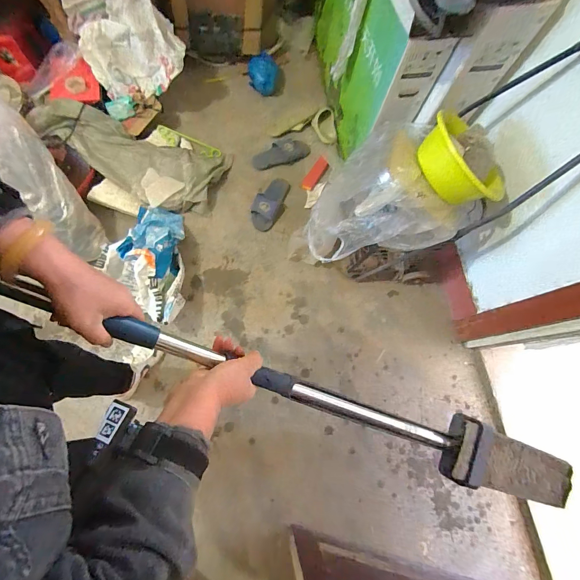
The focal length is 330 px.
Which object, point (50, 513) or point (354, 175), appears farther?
point (354, 175)

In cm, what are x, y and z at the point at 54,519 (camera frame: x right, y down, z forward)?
(-15.4, 14.9, 20.4)

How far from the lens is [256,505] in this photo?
120.8cm

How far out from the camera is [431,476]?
4.258 ft

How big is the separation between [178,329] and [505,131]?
1305mm

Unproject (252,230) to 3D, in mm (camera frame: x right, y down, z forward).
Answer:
(-183, -279, 1487)

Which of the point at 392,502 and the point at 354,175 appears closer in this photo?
the point at 354,175

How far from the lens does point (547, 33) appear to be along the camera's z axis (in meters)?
0.850

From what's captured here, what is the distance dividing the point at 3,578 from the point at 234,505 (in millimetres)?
1240

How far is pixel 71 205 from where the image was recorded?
125.9 cm

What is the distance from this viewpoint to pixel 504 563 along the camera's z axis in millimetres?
1274

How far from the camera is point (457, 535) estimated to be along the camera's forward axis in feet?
4.225

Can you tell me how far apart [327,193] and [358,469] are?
97.4 cm

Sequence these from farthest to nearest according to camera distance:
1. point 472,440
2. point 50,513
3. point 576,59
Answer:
point 576,59, point 472,440, point 50,513

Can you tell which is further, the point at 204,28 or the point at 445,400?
the point at 204,28

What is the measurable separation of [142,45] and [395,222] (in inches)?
55.36

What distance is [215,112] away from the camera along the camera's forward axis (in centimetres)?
171.9

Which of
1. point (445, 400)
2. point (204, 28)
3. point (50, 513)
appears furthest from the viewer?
point (204, 28)

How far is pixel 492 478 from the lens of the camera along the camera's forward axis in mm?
762

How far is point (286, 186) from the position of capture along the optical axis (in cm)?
155.6

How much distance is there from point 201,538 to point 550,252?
4.753ft

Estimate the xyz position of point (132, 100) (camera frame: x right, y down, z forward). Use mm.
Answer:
(-754, -902, 1456)

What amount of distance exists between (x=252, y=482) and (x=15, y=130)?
5.154ft
